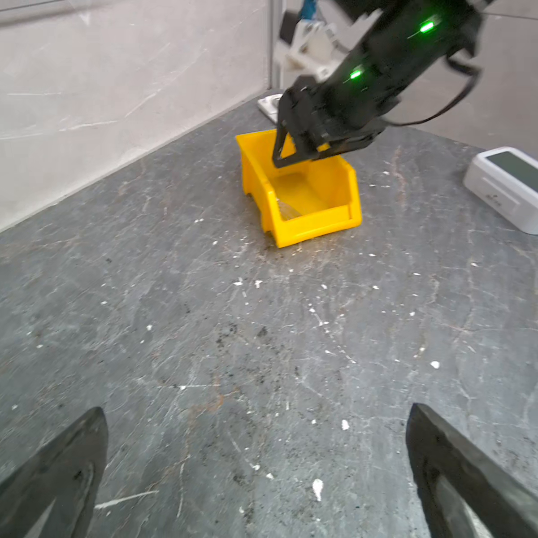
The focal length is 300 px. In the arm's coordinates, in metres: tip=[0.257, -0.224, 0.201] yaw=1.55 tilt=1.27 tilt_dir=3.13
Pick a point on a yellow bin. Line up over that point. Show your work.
Yellow bin: at (304, 195)
Where the gripper would land: (266, 523)
Gap right in the picture: about 0.072 m
Gap up in the picture: about 0.390 m
Picture right, in the arm's axes = (cos(yaw), sin(yaw)) = (cos(1.55), sin(1.55)) = (0.021, 1.000)
Picture up, in the arm's axes = (-sin(yaw), cos(yaw)) = (-1.000, 0.021)
Move = gap right * picture right + gap up * picture up = 0.072 * (0.021, 1.000) + 0.390 * (-1.000, 0.021) = (-0.388, 0.080) m
Goal = tip + move = (0.257, -0.224) + (-0.388, 0.080) = (-0.131, -0.144) m
Distance to move = sqrt((-0.388)^2 + 0.080^2) = 0.396 m
Lined up before moving (within 0.02 m)? 0.396 >= 0.02, so no
